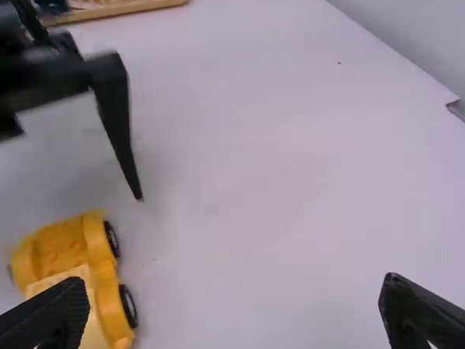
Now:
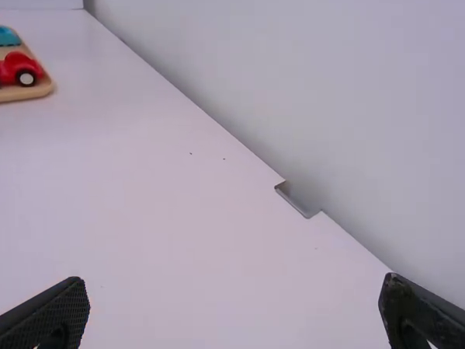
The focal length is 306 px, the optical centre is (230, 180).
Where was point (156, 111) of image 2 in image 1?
[295, 18]
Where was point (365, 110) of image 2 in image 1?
out of view
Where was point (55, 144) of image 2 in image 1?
[196, 50]
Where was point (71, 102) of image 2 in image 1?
[207, 9]
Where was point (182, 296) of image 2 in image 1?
[340, 210]
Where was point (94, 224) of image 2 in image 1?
[241, 127]
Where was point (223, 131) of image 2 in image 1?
[375, 41]
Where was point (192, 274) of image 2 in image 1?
[350, 189]
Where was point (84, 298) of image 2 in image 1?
on the gripper
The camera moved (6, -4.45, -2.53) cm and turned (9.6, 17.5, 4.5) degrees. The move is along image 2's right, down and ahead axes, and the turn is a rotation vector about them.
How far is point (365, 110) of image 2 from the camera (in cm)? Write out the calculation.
Match in image 1: out of view, so can't triangulate
Depth: about 35.2 cm
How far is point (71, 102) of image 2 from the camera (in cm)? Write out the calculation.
Match in image 1: (207, 9)
Lens distortion: small
Corrected for the turn = (207, 9) rotated by (-9.6, -17.5, -4.5) degrees = (101, 67)
Parallax in y = 67 - 102 = -35 px
Pixels from centre = 67 - 180 = -113 px
Depth = (focal length * move down - pixels from centre * move ahead) / parallax = (306 * (-4.45) - (-113) * (-2.53)) / (-35) = (-1361.7 - 285.89) / (-35) = -1647.59 / (-35) = 47.1 cm
